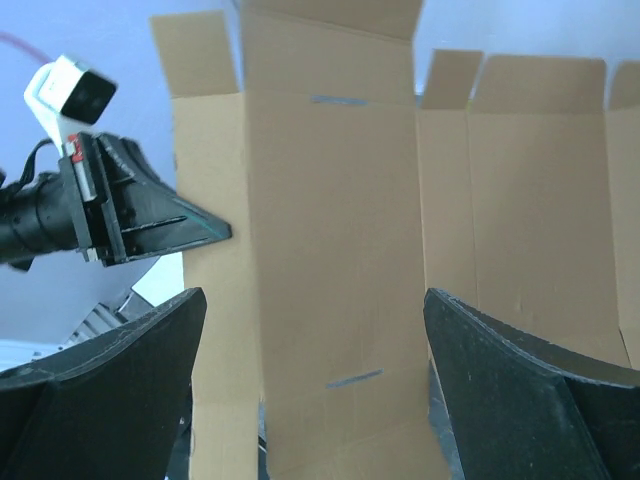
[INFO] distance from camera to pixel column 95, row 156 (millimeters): 288
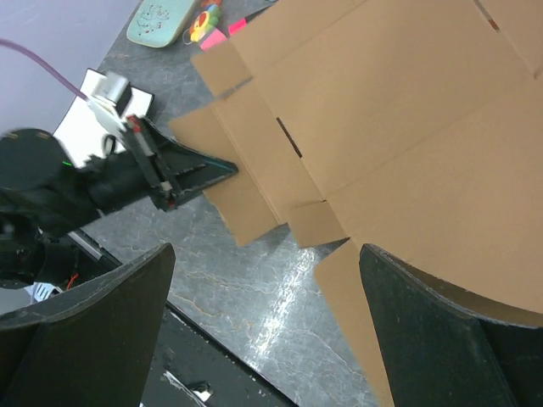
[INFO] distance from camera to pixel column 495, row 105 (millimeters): 357
